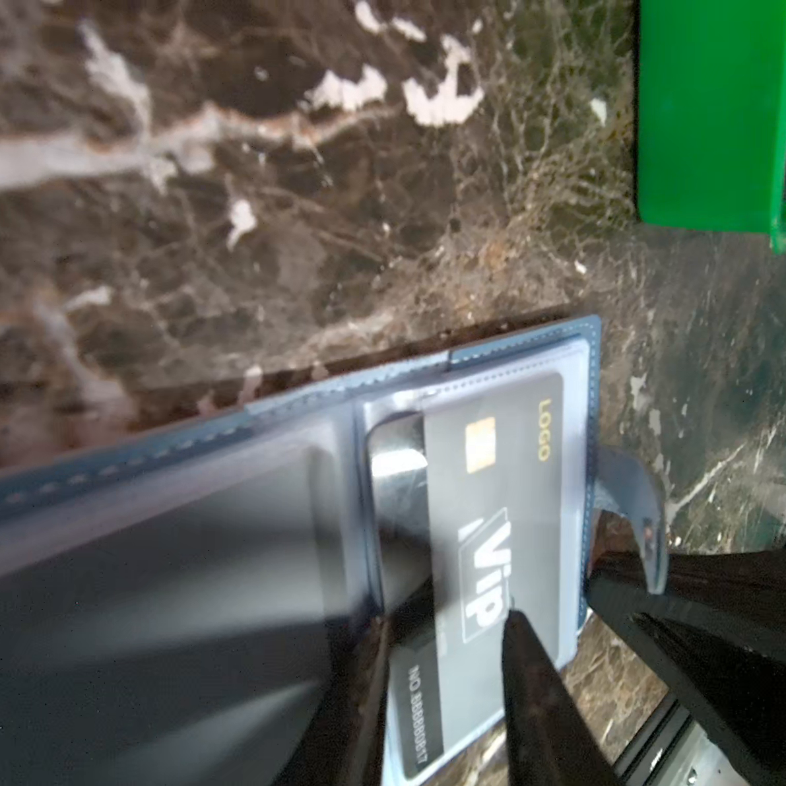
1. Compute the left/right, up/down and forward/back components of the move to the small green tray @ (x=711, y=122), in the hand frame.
right 7.3 cm / up 9.2 cm / forward 7.0 cm
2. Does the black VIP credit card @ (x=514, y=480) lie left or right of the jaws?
right
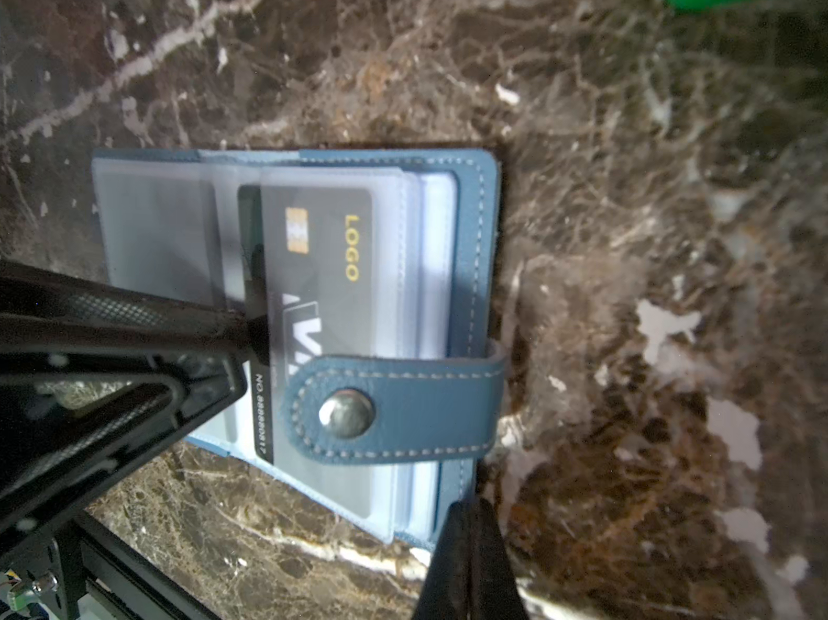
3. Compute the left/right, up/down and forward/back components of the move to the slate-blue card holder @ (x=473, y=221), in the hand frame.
right 0.3 cm / up 7.0 cm / forward 1.8 cm
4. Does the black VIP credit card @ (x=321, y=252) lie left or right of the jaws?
left
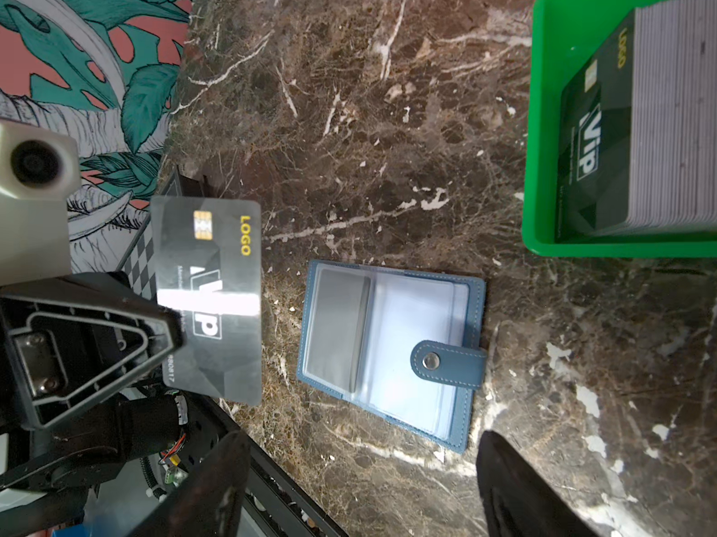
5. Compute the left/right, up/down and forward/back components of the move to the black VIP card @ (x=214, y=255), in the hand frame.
left 6.1 cm / up 3.5 cm / forward 5.9 cm
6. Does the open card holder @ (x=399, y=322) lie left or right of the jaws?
right
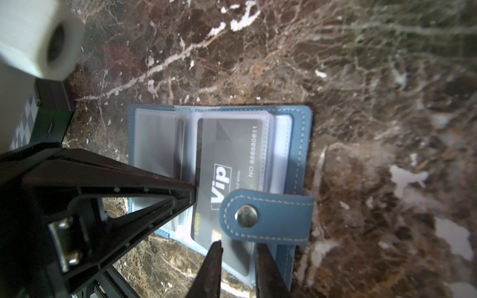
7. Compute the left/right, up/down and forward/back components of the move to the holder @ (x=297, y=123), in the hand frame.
right 3.3 cm / up 6.1 cm / forward 2.4 cm
